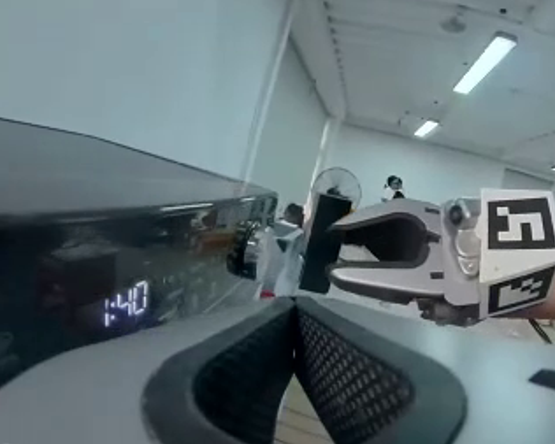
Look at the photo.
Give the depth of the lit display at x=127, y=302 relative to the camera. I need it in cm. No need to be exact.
14 centimeters.
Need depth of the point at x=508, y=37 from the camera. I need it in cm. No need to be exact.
128 centimeters.
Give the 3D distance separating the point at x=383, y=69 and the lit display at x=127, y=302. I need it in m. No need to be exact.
4.01 meters.
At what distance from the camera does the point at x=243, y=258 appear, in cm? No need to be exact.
29 centimeters.
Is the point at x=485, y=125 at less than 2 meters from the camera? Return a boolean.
False
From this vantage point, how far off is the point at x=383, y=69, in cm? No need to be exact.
313 centimeters.
